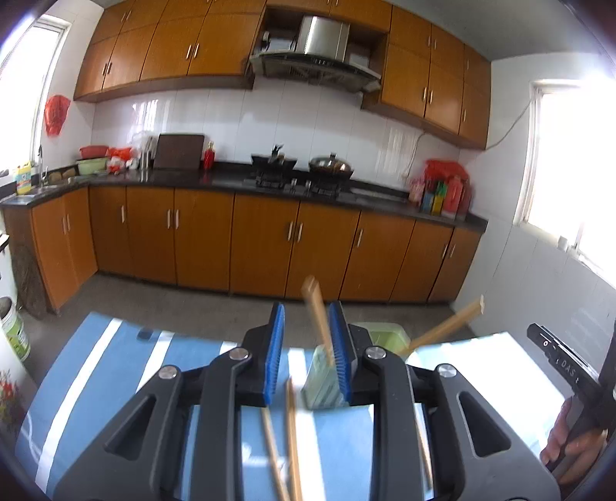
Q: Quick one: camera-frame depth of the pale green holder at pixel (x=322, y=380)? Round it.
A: About 0.3 m.
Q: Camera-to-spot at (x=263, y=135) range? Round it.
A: Close to 1.7 m.
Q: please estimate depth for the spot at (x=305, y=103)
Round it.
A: Around 1.6 m.
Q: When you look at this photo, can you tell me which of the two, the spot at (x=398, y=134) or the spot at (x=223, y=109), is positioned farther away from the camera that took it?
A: That's the spot at (x=398, y=134).
